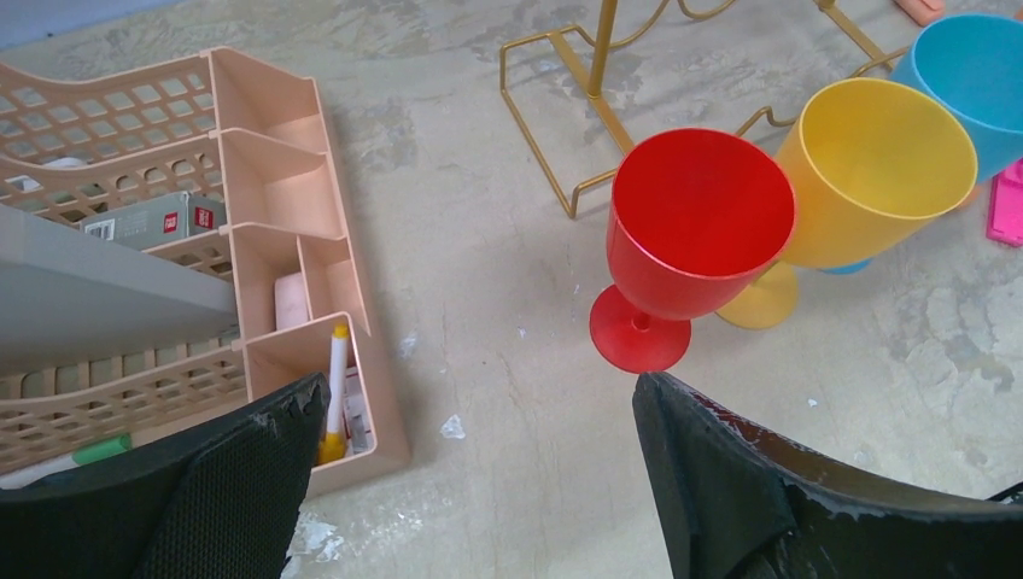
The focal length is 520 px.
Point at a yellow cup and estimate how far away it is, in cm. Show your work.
Position in the image: (875, 157)
Opposite edges: (871, 79), (882, 251)
Span in pixels = √((882 - 871)² + (251 - 79)²) = 172 px
Physical span ≈ 8.9 cm
Depth = focal length × physical span / span in pixels = 520 × 8.9 / 172 = 26.9 cm
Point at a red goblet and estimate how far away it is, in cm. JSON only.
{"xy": [701, 220], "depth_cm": 29.5}
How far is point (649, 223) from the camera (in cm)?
29.9
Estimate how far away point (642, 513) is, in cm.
33.7
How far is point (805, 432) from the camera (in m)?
0.354
